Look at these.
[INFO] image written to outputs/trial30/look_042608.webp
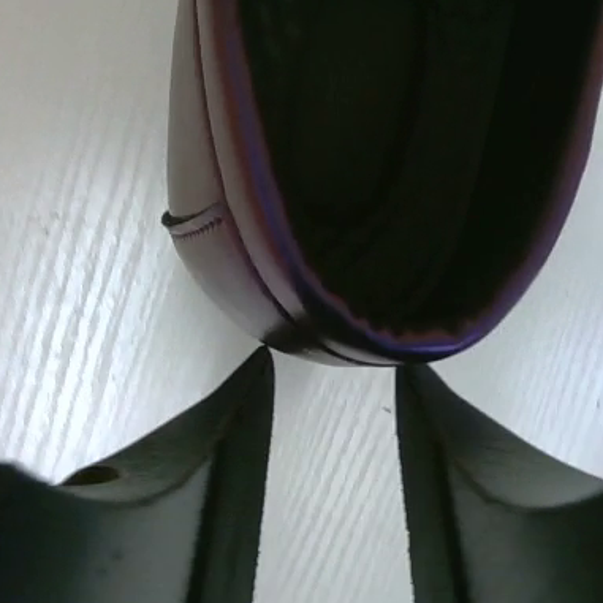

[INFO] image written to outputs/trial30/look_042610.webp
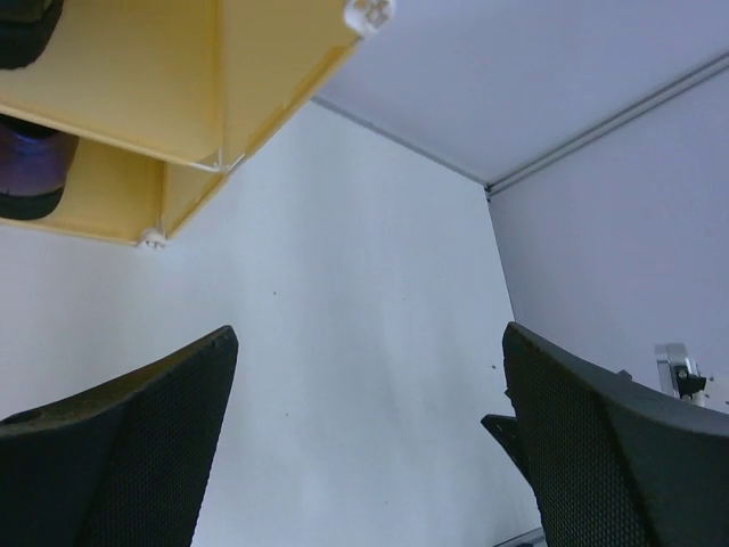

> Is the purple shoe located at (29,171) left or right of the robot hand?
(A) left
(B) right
(A) left
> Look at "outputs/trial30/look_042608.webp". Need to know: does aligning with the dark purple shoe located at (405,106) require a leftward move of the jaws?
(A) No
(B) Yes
(A) No
